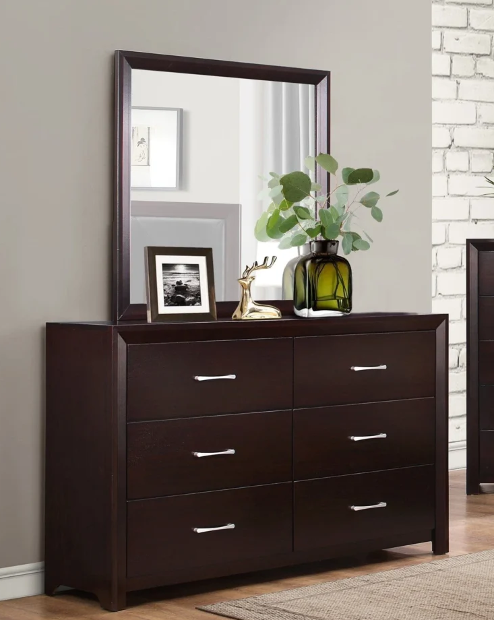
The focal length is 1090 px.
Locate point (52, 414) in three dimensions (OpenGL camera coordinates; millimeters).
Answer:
(-529, -283, -2954)

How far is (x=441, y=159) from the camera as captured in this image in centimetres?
477

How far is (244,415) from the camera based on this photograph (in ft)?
9.65

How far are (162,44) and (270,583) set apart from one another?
63.1 inches

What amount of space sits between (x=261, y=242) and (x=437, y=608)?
124 centimetres

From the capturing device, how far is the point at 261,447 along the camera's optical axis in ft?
9.75

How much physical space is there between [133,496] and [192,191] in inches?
38.3

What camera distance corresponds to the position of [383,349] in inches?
127

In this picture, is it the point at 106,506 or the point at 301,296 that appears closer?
the point at 106,506

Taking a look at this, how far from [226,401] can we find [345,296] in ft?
1.98

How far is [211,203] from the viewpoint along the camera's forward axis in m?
3.29

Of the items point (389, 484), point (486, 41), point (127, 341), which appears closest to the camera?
point (127, 341)

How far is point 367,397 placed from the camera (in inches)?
125

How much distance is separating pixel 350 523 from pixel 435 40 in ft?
8.12

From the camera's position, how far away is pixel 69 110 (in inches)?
121

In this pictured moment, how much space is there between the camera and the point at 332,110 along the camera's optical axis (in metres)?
3.63

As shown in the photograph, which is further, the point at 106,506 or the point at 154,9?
the point at 154,9

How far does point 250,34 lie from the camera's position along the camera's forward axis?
343 centimetres

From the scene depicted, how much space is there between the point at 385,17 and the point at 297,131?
587 mm

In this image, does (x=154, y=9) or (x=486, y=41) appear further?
(x=486, y=41)

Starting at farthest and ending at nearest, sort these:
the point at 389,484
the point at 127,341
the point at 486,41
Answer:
1. the point at 486,41
2. the point at 389,484
3. the point at 127,341

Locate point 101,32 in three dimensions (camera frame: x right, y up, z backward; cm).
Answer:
(-42, 80, -312)

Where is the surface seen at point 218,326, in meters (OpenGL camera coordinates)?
(-0.08, -0.04, -2.88)
